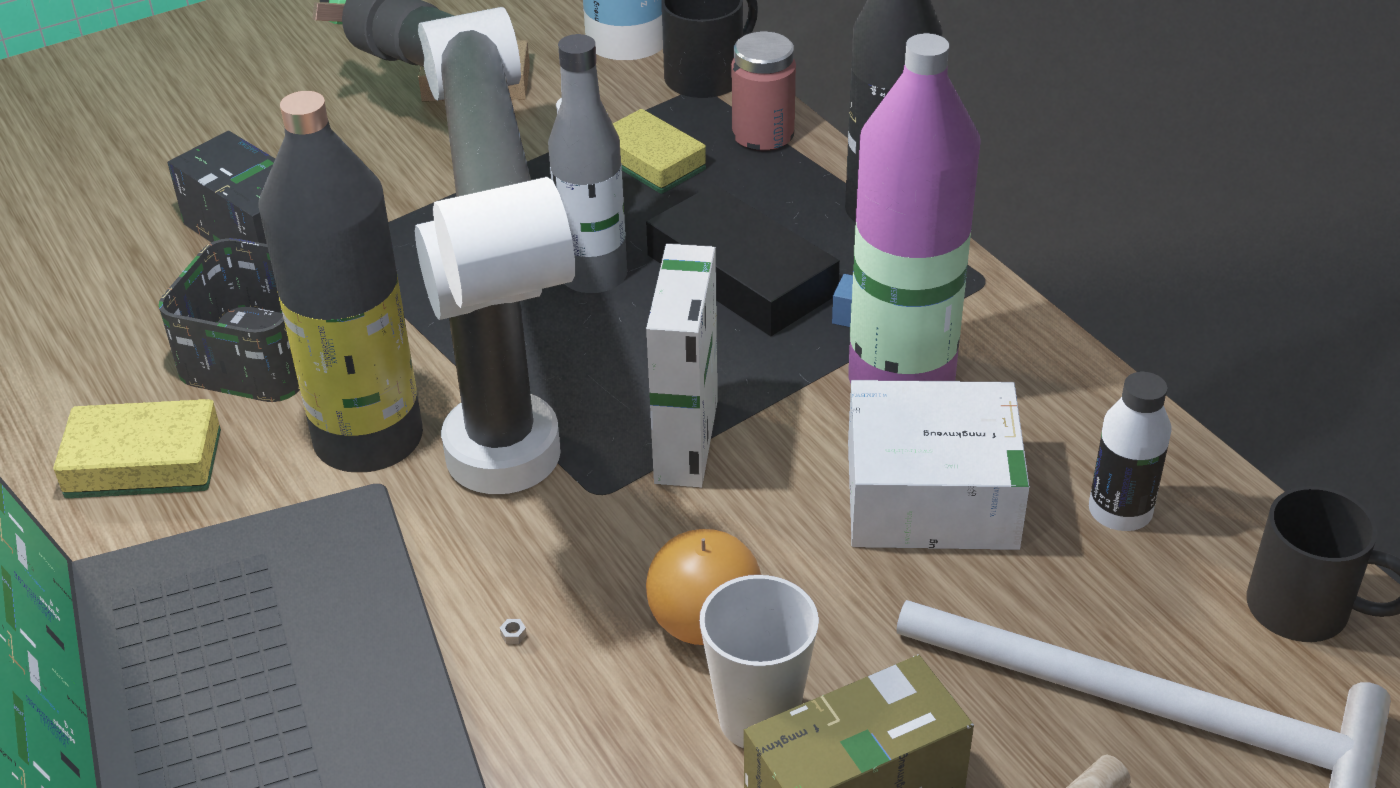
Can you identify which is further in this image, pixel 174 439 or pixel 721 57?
pixel 721 57

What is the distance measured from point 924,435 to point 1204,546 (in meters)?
0.224

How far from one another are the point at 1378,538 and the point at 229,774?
5.228ft

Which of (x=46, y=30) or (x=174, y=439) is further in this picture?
(x=46, y=30)

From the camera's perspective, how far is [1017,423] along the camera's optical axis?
1305mm

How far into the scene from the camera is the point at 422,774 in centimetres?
114.6

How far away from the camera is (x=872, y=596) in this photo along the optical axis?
4.165 ft

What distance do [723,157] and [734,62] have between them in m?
0.092

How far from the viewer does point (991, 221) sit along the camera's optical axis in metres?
2.745

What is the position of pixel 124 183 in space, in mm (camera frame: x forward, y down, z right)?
(1675, -201, -549)

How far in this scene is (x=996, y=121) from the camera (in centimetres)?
295.5

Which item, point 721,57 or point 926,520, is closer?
point 926,520

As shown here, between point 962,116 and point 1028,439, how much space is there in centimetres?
27.6

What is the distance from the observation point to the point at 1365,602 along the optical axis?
1224 mm

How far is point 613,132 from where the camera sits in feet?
4.772

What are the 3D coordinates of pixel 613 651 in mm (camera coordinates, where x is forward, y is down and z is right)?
(1235, 181, -61)

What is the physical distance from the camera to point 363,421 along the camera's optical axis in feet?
4.394
